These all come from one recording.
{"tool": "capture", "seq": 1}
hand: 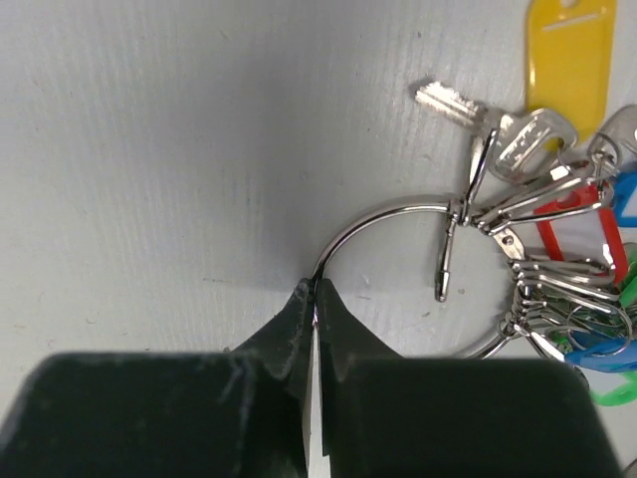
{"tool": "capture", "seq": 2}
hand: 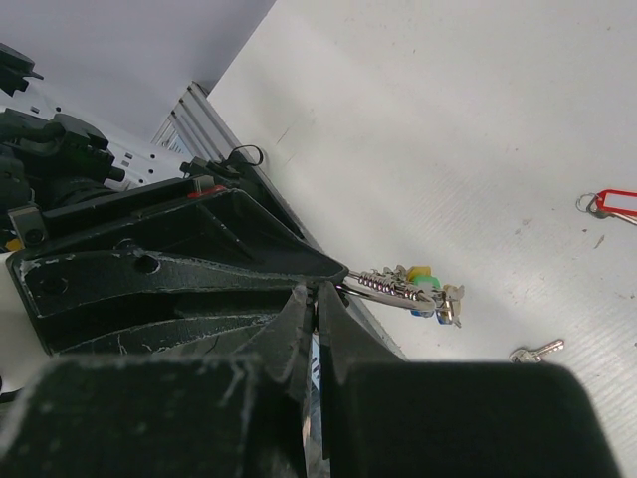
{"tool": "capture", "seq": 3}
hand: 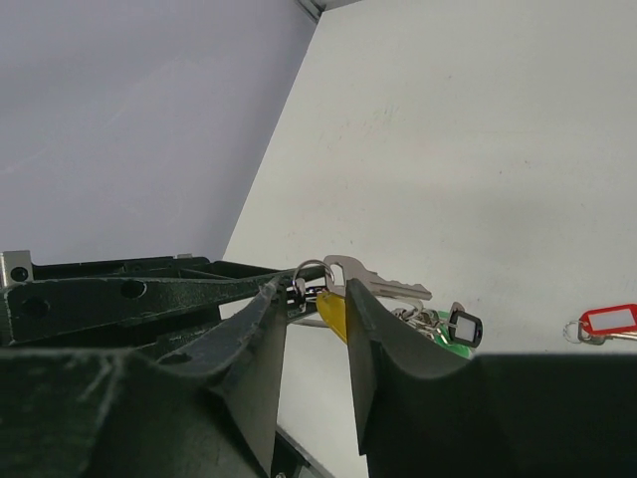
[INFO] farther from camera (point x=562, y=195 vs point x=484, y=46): point x=484, y=46
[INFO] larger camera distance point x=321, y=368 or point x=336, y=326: point x=321, y=368
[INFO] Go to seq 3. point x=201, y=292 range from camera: 15.9 cm
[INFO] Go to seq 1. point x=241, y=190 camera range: 13.4 cm
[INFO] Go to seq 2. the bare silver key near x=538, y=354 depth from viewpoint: 38.6 cm
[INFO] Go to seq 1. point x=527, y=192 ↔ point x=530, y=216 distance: 0.9 cm
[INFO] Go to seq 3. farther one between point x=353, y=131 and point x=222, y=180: point x=222, y=180
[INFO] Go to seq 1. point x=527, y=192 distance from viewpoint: 13.0 cm
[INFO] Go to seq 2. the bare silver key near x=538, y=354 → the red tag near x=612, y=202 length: 16.4 cm
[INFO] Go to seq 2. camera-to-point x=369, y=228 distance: 50.9 cm
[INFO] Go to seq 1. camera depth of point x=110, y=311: 16.0 cm
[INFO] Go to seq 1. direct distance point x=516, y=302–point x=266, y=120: 11.7 cm
